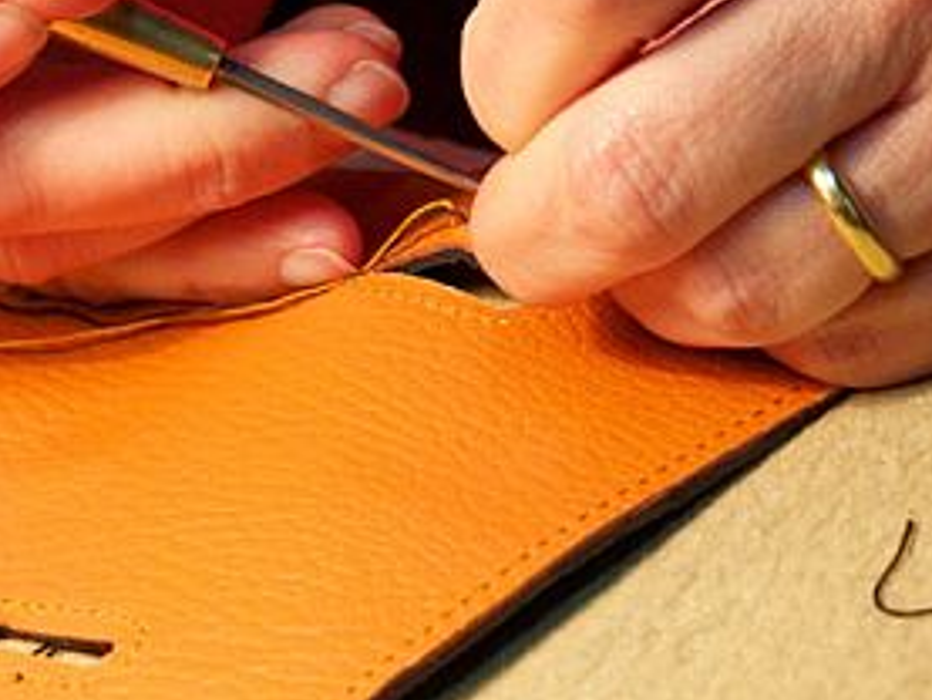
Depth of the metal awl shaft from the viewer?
The camera is 46cm from the metal awl shaft.

